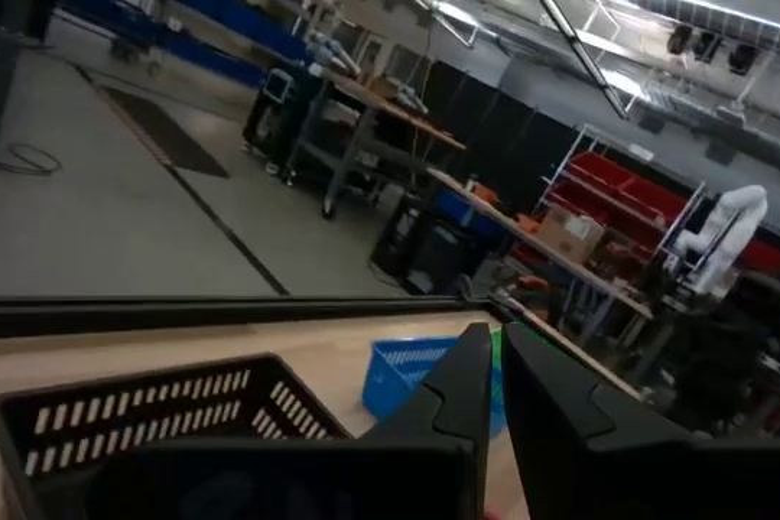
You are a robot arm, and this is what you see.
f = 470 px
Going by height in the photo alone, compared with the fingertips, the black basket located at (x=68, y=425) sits lower.
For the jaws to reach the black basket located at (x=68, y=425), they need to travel 0.207 metres to the left, 0.100 metres down and 0.094 metres forward.
